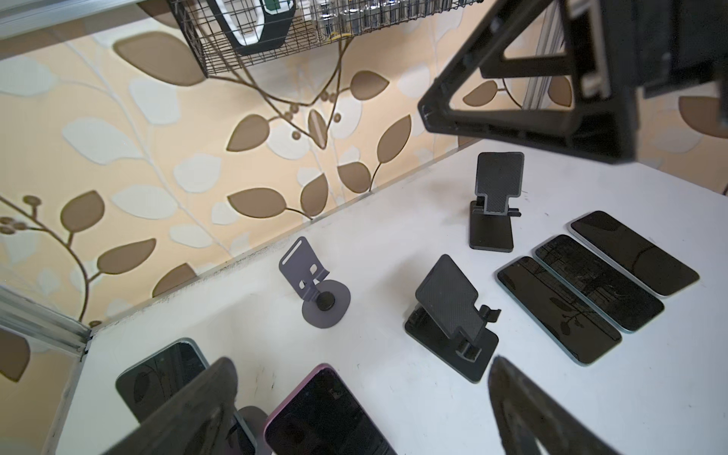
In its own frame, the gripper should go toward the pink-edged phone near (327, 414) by 3 centimetres left and 15 centimetres down.
